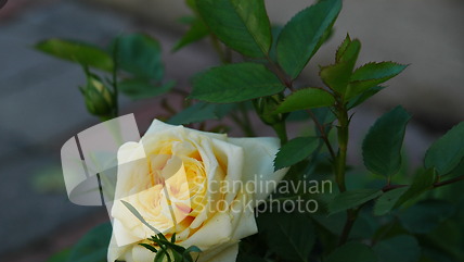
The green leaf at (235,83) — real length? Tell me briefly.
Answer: About 4.1 cm.
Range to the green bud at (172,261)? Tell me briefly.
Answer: Maybe 55.4 cm.
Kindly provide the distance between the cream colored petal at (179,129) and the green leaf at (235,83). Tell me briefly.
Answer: 4.3 cm
